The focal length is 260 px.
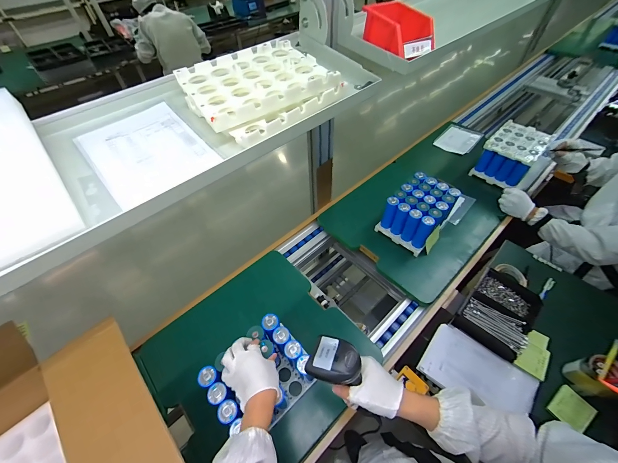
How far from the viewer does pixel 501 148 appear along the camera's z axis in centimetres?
104.4

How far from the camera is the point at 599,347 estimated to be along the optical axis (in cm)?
84.7

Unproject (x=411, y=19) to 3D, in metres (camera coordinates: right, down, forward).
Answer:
(0.241, -0.498, 0.620)

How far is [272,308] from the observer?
2.772 ft

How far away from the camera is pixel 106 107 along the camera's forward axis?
0.448 metres

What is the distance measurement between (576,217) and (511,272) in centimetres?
42.8

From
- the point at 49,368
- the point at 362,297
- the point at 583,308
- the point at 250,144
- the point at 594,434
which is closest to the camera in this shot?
the point at 250,144

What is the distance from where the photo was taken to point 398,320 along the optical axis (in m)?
0.810

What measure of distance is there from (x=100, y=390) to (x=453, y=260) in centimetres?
98.4

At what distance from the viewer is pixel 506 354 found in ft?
2.294

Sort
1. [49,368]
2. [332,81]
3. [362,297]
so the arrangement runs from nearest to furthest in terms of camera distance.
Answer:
1. [332,81]
2. [49,368]
3. [362,297]

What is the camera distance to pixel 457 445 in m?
0.400

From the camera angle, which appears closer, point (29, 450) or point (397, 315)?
point (29, 450)

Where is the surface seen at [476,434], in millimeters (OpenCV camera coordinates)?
(248, 301, 390)

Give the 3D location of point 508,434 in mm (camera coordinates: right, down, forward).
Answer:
(294, 300, 388)

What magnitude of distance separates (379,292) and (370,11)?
1.058 meters

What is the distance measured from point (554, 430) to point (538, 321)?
73.8cm

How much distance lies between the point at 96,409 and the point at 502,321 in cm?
95.0

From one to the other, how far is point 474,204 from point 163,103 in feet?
3.547

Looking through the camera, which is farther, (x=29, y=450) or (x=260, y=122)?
(x=29, y=450)

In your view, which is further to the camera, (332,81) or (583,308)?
(583,308)

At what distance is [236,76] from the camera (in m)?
0.475

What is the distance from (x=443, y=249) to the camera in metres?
0.922
